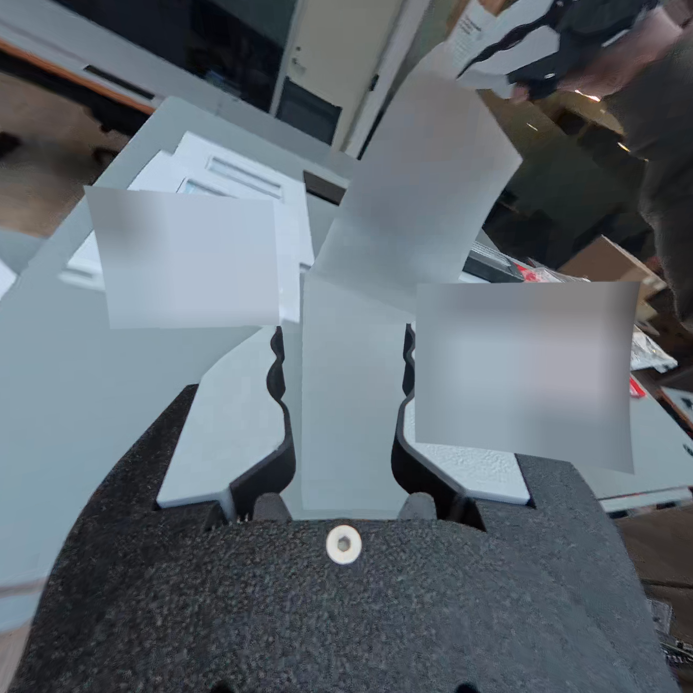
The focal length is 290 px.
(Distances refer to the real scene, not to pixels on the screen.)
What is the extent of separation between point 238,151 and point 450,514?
0.68m

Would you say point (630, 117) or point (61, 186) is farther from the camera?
point (61, 186)

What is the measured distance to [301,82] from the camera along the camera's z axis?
329.2 cm

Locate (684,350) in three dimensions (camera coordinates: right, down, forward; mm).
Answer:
(5723, 70, 4923)

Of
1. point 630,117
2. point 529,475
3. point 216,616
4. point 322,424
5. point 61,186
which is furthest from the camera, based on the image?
point 61,186

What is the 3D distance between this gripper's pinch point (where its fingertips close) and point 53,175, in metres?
2.73

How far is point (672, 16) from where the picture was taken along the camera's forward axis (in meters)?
3.29

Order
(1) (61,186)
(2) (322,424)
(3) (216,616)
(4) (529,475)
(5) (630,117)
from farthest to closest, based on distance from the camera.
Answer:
(1) (61,186)
(5) (630,117)
(2) (322,424)
(4) (529,475)
(3) (216,616)

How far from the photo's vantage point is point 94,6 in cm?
159.6

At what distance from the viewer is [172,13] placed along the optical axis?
1.70m

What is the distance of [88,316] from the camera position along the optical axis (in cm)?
24.1

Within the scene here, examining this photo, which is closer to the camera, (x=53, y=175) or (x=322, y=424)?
(x=322, y=424)

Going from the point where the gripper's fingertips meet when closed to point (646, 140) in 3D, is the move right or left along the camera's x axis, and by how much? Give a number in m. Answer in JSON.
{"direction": "right", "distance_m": 0.313}

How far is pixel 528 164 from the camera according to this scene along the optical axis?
4.43m

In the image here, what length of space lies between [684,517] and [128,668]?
1.01m

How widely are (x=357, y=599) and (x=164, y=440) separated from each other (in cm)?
5.7

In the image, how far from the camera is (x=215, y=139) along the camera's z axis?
540mm

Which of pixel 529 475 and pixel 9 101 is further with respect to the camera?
pixel 9 101

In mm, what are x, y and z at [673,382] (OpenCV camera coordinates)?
(5435, 591, 4835)

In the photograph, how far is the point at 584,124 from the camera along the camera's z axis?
13.381 ft

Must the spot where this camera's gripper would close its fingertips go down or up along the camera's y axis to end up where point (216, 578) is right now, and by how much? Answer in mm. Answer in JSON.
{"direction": "down", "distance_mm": 46}

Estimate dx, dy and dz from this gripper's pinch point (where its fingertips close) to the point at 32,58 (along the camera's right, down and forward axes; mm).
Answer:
(-1280, -1166, 1041)

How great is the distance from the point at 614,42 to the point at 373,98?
412.4 centimetres

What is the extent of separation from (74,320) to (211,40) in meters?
4.35

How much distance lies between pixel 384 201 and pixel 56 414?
37.8cm

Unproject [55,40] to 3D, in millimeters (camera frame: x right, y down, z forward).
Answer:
(-1324, -1393, 1324)

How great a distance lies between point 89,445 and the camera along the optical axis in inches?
7.54
